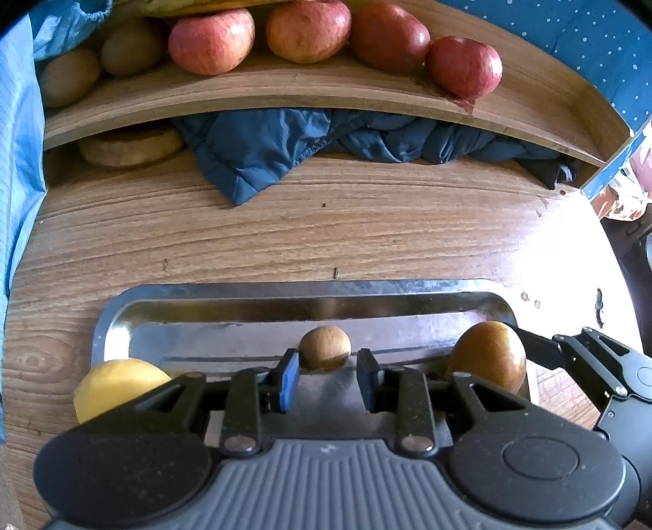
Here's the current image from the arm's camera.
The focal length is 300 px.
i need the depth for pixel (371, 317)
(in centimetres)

It's about 19.7 centimetres away.

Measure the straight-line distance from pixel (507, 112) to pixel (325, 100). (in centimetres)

Somewhere around 19.3 centimetres.

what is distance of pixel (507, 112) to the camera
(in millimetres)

About 233 millimetres from the camera.

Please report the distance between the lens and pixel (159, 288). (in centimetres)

It's 16.6 centimetres away.

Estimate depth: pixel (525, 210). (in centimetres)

27.2 centimetres from the camera.

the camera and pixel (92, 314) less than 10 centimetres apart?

No

